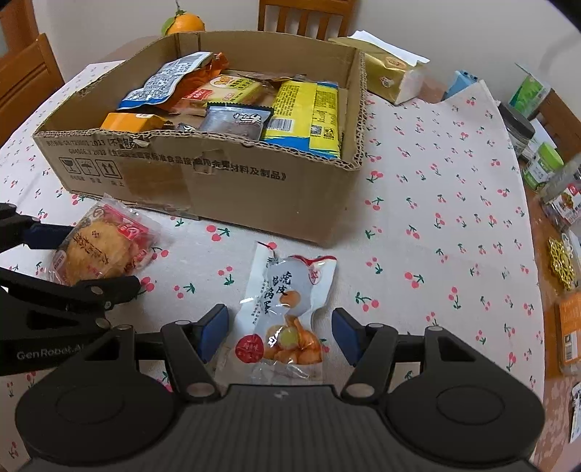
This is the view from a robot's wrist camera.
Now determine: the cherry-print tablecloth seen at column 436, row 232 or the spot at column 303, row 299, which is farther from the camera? the cherry-print tablecloth seen at column 436, row 232
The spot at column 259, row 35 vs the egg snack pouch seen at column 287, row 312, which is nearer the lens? the egg snack pouch seen at column 287, row 312
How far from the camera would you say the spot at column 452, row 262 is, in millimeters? 199 millimeters
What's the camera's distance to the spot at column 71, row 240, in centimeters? 14.9 centimeters
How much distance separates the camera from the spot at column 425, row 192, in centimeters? 23.7 centimeters
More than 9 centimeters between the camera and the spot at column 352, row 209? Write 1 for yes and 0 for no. 1
